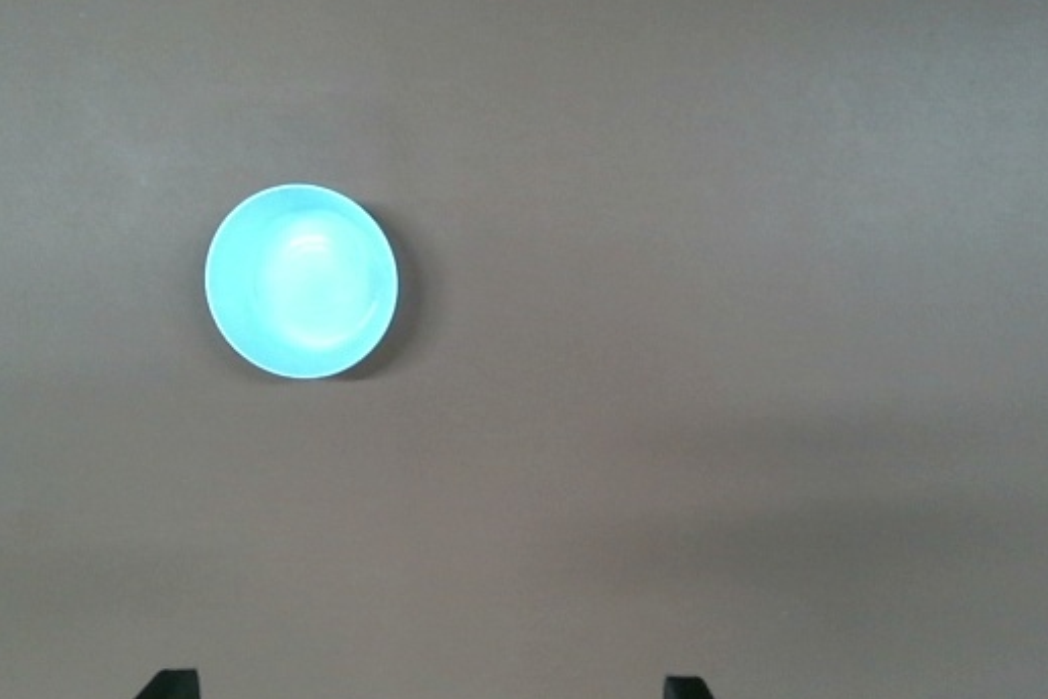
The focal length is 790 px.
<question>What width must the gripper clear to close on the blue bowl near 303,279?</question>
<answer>4.7 inches</answer>
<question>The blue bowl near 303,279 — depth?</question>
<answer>20.8 inches</answer>
